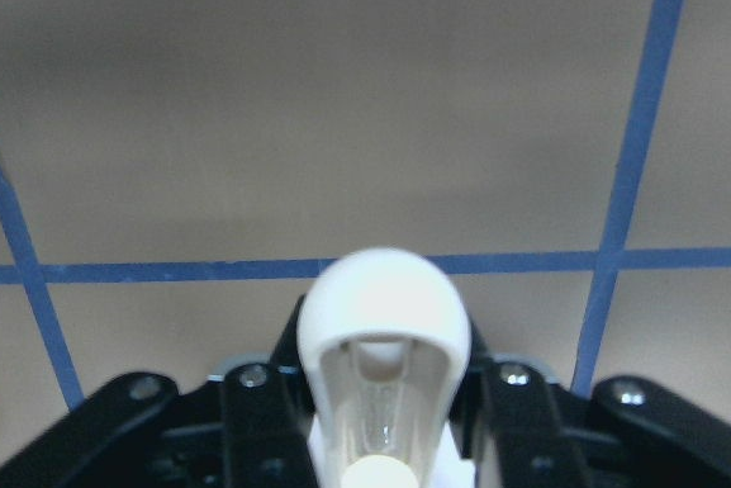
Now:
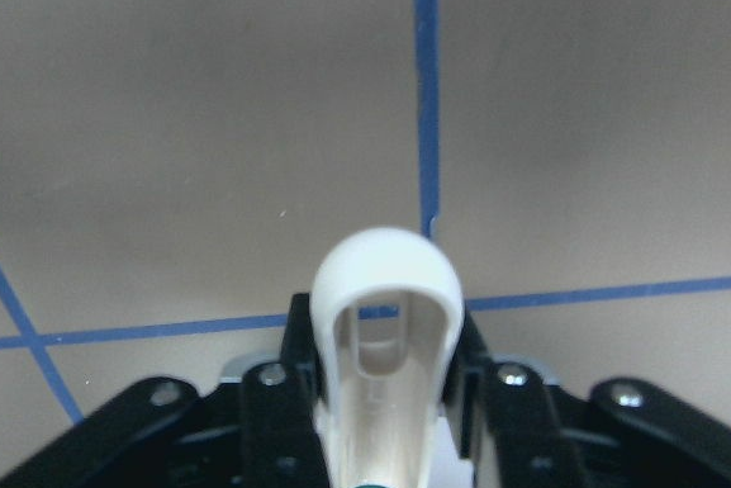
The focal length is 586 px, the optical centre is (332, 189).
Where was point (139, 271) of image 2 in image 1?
out of view
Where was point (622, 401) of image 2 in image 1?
on the gripper
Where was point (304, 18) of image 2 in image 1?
out of view
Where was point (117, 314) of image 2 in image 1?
out of view
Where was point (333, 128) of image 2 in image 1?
out of view
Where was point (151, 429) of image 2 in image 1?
on the gripper
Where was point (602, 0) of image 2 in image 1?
out of view
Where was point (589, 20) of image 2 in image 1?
out of view
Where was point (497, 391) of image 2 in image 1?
on the gripper
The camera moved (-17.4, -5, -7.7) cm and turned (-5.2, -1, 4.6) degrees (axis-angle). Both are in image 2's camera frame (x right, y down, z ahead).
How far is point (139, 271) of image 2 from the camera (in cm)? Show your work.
Match in image 1: out of view, so can't triangulate
Estimated depth ≈ 31.2 cm
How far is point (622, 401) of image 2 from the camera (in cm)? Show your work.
Match in image 1: it moves with the camera, so can't triangulate
Estimated depth ≈ 10.2 cm
